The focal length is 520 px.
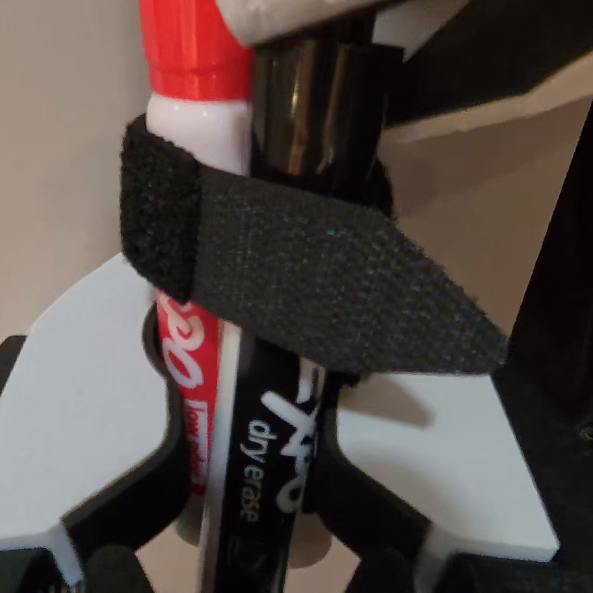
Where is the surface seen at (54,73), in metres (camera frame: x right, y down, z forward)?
(-0.057, -0.052, 0.117)

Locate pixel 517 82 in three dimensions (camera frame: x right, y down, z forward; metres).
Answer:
(0.025, -0.025, 0.062)

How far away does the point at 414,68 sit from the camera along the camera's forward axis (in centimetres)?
7.0

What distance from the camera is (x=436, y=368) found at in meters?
0.060

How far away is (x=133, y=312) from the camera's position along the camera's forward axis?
0.098 m

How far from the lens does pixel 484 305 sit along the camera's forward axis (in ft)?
0.549

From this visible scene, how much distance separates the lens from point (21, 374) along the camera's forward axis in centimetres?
8.3

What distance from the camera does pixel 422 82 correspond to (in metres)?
0.069

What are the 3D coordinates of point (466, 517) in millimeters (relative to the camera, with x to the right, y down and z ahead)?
(21, 27, 68)

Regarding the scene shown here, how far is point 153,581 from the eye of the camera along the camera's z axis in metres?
0.207

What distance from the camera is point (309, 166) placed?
0.061 meters

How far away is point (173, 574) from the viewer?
20.6cm
